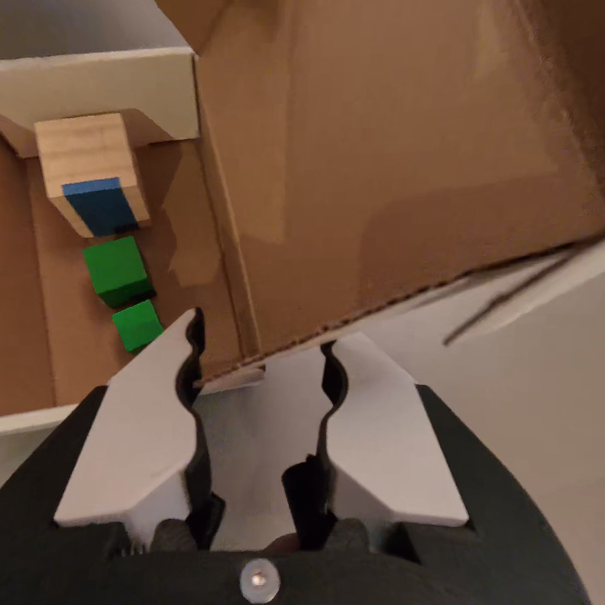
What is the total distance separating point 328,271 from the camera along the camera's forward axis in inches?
4.22

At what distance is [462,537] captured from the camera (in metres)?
0.06

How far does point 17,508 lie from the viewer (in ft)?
0.17

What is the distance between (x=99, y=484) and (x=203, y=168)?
0.19 meters

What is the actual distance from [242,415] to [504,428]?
0.503 ft

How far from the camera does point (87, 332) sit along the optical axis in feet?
0.56

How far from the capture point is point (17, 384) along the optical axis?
12.9 cm

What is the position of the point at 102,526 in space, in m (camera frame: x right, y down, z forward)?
(-0.035, 0.039, 0.051)

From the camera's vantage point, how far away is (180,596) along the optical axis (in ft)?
0.13

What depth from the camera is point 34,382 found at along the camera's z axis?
141 mm

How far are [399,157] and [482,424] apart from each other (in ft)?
0.58

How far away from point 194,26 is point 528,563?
0.21 meters

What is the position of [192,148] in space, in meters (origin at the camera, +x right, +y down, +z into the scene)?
(-0.069, -0.091, 0.215)

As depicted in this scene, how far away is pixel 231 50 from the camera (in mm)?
146

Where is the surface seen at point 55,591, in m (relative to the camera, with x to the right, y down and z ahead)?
(-0.037, 0.043, 0.042)

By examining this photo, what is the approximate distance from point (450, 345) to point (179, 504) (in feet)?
0.62

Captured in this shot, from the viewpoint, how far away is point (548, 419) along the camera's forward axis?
0.704 ft

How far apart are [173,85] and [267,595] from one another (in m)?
0.21
